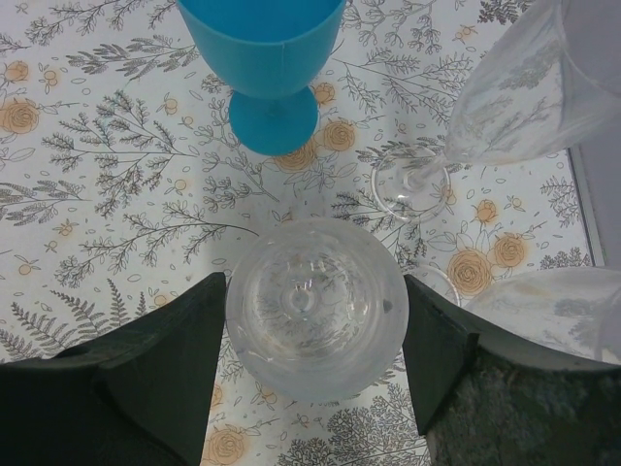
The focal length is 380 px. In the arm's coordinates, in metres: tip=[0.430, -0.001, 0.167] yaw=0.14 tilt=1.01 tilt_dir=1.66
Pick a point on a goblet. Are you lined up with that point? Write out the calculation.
Goblet: at (267, 58)
Going straight down, the gripper lands at: (312, 284)
Error right in the image: about -0.020 m
Error up in the image: about 0.098 m
Image right, in the arm's axes = (cos(yaw), sin(yaw)) = (cos(0.14), sin(0.14)) = (0.990, 0.140)
Image up, in the arm's axes = (-sin(yaw), cos(yaw)) = (-0.140, 0.990)
Move = error right * image right + error up * image up = -0.020 * (0.990, 0.140) + 0.098 * (-0.140, 0.990) = (-0.034, 0.094) m
Target = tip + move = (0.430, -0.001) + (-0.034, 0.094) = (0.396, 0.093) m
Distance to move = sqrt((-0.034)^2 + 0.094^2) = 0.100 m
Lined up (within 0.02 m)? 0.100 >= 0.02, so no
